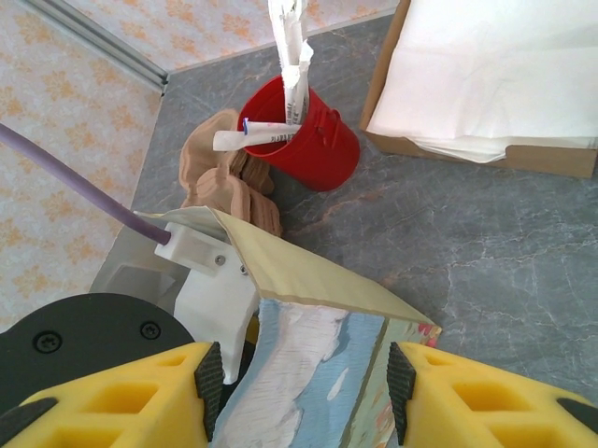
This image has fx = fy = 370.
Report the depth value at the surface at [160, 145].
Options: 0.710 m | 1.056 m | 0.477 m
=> 0.710 m
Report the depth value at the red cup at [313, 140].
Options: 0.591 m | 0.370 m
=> 0.370 m
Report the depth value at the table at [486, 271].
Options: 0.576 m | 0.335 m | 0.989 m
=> 0.335 m
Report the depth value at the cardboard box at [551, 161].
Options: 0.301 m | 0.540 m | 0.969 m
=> 0.301 m
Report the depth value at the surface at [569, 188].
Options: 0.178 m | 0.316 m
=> 0.316 m
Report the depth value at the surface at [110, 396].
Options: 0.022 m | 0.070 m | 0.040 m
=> 0.070 m
